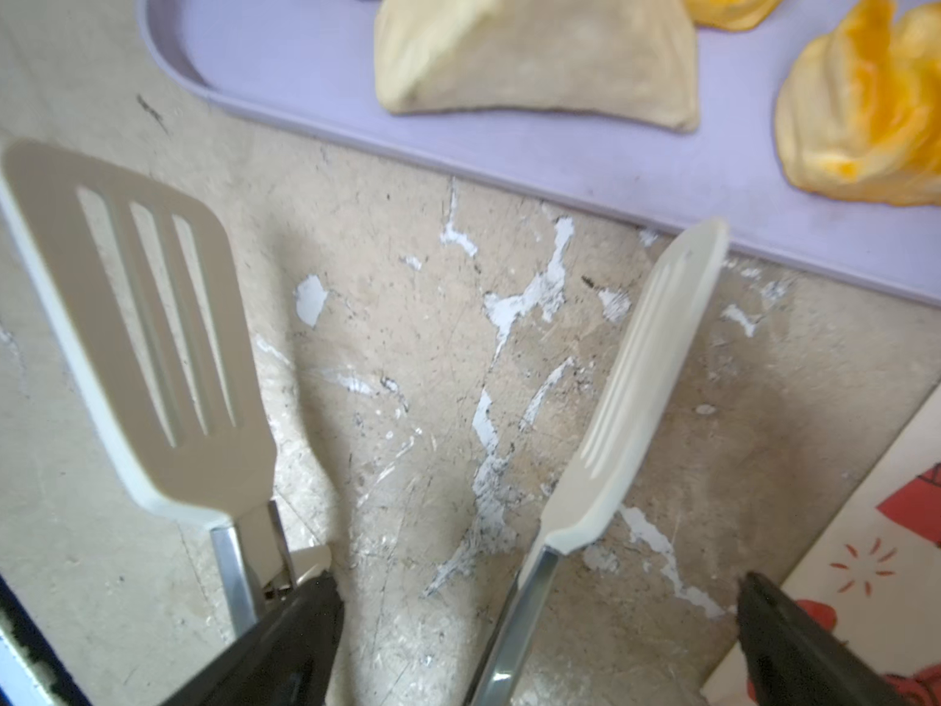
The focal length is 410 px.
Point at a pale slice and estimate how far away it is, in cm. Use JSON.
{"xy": [605, 57], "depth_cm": 14.8}
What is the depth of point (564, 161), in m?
0.170
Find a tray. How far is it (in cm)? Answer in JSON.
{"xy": [276, 59], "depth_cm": 16.1}
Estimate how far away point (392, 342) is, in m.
0.156
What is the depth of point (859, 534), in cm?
16.1
